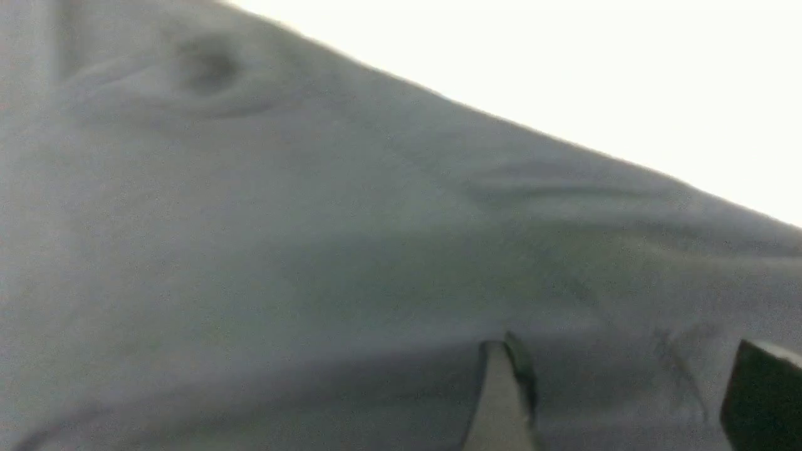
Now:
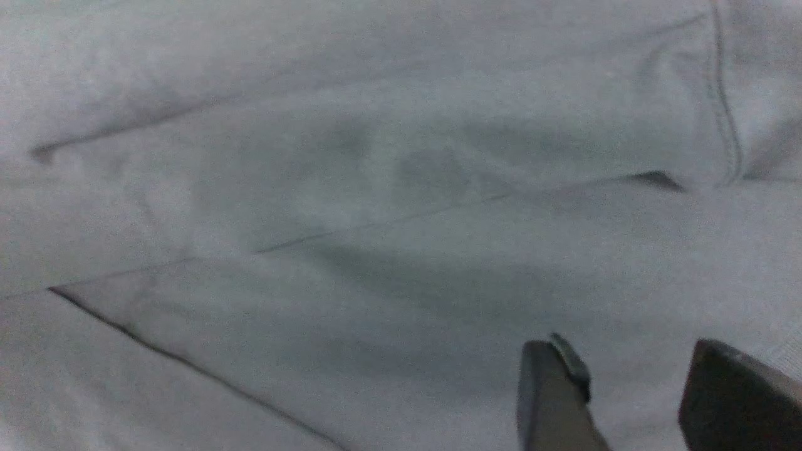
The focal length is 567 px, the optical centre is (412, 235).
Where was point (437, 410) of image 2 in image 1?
out of view
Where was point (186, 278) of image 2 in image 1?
out of view
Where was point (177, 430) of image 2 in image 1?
out of view
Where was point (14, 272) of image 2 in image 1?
out of view
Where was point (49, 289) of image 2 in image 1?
out of view
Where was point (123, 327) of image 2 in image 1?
out of view
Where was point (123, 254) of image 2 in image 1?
out of view
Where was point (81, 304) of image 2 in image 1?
out of view
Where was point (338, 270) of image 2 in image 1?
out of view
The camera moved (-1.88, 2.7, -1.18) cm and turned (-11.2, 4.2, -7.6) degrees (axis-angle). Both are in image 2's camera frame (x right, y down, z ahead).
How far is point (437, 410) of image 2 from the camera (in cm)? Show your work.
In image 1: out of view, so can't triangulate
Depth ≈ 24.0 cm
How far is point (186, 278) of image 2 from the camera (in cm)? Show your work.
In image 1: out of view, so can't triangulate
Depth ≈ 23.7 cm
